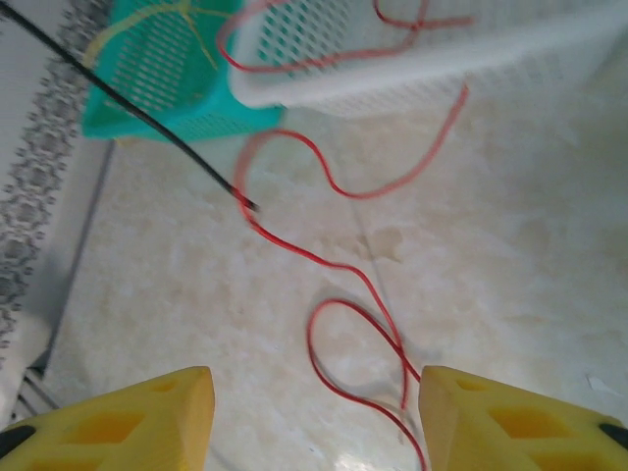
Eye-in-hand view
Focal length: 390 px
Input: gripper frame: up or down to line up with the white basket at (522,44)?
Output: up
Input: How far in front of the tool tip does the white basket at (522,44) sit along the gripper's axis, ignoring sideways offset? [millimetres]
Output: 119
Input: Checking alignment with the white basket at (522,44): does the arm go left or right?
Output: right
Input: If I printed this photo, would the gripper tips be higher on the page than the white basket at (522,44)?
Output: no
